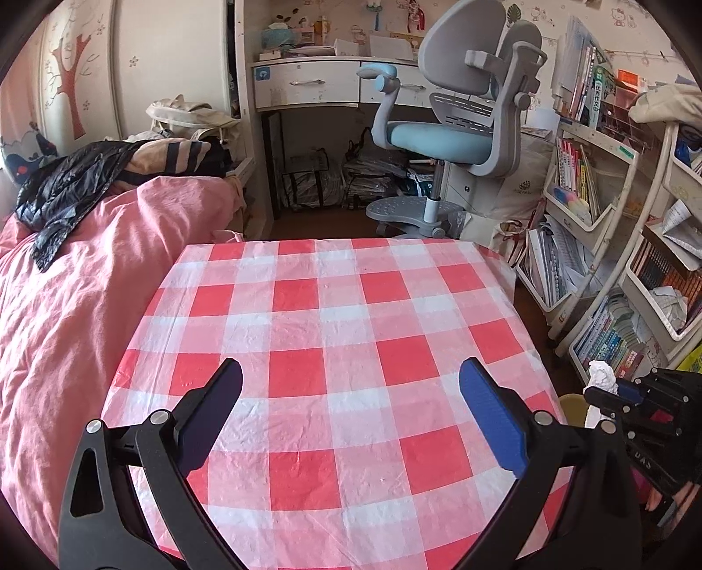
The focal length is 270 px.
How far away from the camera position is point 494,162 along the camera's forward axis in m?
0.526

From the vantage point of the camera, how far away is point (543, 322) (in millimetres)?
796

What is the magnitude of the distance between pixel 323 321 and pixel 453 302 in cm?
16.2

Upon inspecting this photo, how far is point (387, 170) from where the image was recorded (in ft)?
4.404

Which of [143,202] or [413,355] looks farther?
[143,202]

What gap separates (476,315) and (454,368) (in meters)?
0.085

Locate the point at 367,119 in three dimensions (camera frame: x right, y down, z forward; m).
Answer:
(0.107, -0.947, 1.336)

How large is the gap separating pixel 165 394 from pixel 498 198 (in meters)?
0.985

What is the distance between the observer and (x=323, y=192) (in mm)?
1323

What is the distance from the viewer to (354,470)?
182 mm

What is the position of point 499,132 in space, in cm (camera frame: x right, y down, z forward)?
(34.9, -35.3, 48.1)

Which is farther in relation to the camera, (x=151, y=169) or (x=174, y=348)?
(x=151, y=169)

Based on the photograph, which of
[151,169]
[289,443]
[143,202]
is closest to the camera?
[289,443]

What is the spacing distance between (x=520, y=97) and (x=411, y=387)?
2.068ft

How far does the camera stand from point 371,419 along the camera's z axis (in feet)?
0.712

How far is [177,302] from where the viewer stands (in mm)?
309

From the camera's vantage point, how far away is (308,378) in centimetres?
24.8

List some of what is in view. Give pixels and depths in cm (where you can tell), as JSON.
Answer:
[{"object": "checked cloth", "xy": [325, 325], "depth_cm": 29.7}, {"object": "pink bed", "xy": [66, 285]}, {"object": "white desk", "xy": [307, 83], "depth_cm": 80.3}, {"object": "black jacket", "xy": [62, 184]}]
